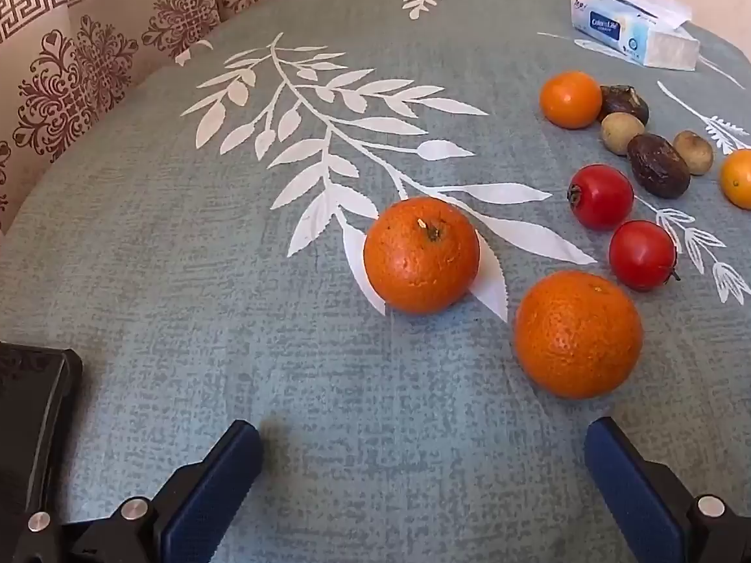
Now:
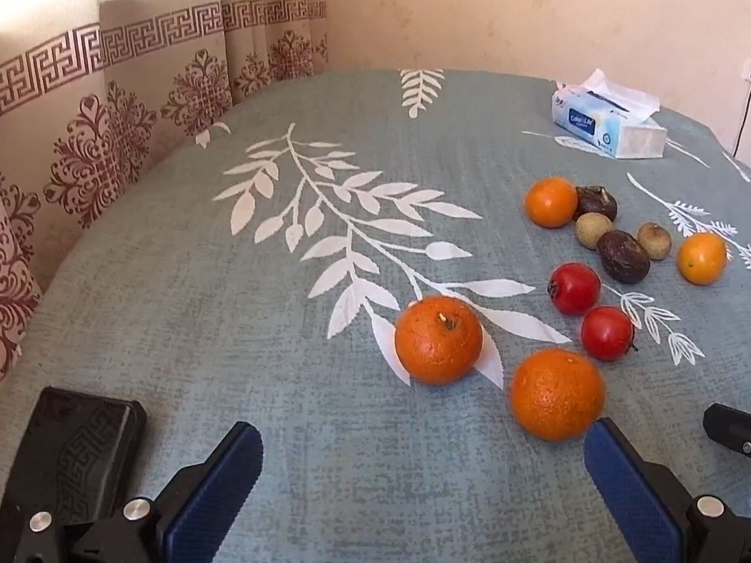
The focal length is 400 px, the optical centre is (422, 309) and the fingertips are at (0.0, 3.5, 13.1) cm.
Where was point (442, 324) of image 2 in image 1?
[422, 233]
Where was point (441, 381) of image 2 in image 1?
[423, 309]
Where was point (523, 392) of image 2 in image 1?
[533, 331]
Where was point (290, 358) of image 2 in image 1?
[242, 283]
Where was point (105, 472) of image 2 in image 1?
[40, 434]
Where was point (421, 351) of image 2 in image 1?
[393, 270]
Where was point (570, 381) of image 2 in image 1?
[598, 319]
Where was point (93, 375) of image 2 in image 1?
[39, 324]
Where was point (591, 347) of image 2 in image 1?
[622, 271]
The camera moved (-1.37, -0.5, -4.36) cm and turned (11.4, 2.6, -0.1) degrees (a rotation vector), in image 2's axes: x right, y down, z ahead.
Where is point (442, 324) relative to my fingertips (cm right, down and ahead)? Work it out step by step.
Same point in image 1: (422, 233)
Lens distortion: small
Corrected for the turn = (422, 233) rotated by (-11.4, -2.6, 0.1) degrees = (404, 313)
Shift in x = 404 - 442 = -38 px
Pixels from centre = 404 - 422 = -18 px
Depth = (focal length * move right - pixels from centre * move ahead) / shift = (400 * (-1.37) - (-18) * (-4.36)) / (-38) = (-548 - 78.48) / (-38) = -626.48 / (-38) = 16.5 cm
Right of the camera = (x - centre x) * depth / focal length = (442 - 422) * 16.5 / 400 = 0.8 cm
Down from the camera = (y - centre y) * depth / focal length = (324 - 309) * 16.5 / 400 = 0.6 cm
Offset = (right, down, depth) - fingertips = (0.8, 0.6, 16.5) - (0.0, 3.5, 13.1) = (0.8, -2.9, 3.4) cm
Is that point where the fingertips would close? no
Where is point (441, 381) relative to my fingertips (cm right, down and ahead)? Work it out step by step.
Same point in image 1: (423, 309)
Lens distortion: small
Corrected for the turn = (423, 309) rotated by (-11.4, -2.6, 0.1) degrees = (405, 390)
Shift in x = 405 - 441 = -36 px
Pixels from centre = 405 - 422 = -17 px
Depth = (focal length * move right - pixels from centre * move ahead) / shift = (400 * (-1.37) - (-17) * (-4.36)) / (-36) = (-548 - 74.12) / (-36) = -622.12 / (-36) = 17.3 cm
Right of the camera = (x - centre x) * depth / focal length = (441 - 422) * 17.3 / 400 = 0.8 cm
Down from the camera = (y - centre y) * depth / focal length = (381 - 309) * 17.3 / 400 = 3.1 cm
Offset = (right, down, depth) - fingertips = (0.8, 3.1, 17.3) - (0.0, 3.5, 13.1) = (0.8, -0.4, 4.2) cm
Is that point where the fingertips would close? no
